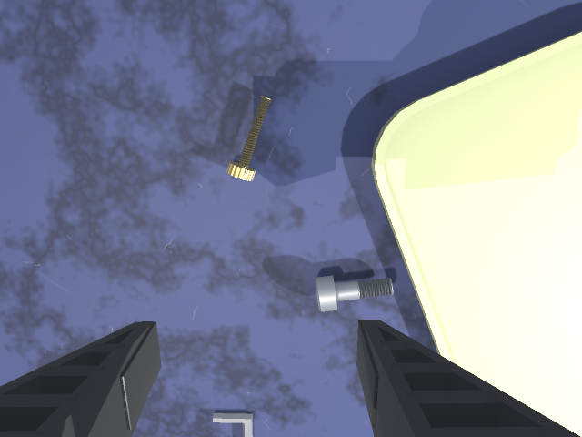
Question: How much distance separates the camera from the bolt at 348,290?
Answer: 21.8 cm

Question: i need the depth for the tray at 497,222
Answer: 21.7 cm

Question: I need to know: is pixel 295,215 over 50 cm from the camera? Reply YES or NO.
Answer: NO

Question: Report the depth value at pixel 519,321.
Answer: 23.0 cm

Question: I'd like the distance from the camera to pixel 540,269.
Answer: 22.3 cm

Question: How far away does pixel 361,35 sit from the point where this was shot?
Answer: 20.1 cm

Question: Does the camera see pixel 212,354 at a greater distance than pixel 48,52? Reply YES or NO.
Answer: YES

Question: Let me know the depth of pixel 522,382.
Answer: 23.9 cm

